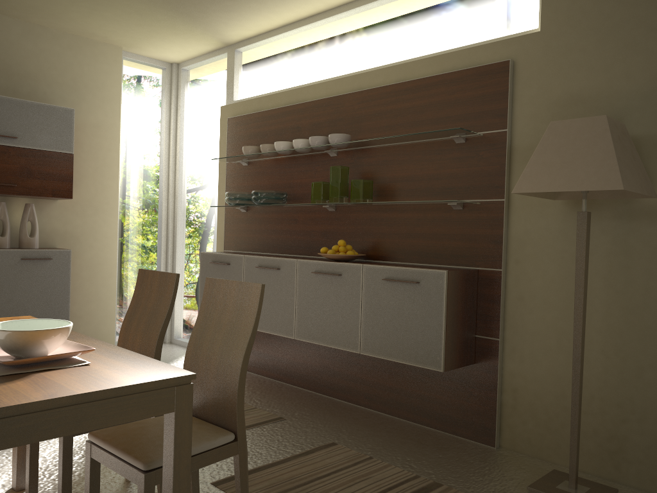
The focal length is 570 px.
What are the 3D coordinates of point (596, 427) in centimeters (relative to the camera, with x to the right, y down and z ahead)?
(139, 94, 296)

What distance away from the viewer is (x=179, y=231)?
6074 millimetres

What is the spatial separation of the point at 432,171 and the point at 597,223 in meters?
1.06

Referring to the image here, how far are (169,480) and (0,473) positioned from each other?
5.43ft

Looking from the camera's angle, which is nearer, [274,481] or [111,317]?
[274,481]

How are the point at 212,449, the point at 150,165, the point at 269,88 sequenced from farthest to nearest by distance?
the point at 150,165 → the point at 269,88 → the point at 212,449

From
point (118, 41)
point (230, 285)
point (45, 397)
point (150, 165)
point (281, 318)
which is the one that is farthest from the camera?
point (150, 165)

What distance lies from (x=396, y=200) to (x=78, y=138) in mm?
3234

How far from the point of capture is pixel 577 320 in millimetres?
2711

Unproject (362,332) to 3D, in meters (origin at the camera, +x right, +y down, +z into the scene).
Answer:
(0.22, 0.54, 3.59)

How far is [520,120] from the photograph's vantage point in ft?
10.7

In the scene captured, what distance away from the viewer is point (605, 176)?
7.97 feet

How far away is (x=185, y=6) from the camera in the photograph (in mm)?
4522

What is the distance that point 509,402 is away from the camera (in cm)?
330

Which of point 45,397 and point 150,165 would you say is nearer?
point 45,397

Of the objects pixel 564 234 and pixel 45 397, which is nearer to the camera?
pixel 45 397

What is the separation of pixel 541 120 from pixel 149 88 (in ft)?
13.8

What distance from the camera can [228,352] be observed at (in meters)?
2.17

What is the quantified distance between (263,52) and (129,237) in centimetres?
232

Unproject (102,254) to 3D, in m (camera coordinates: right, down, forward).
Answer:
(-2.19, 0.08, 5.52)

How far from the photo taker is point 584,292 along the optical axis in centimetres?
269

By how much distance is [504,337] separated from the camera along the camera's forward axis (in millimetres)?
3326

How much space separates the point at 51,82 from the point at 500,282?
429 cm
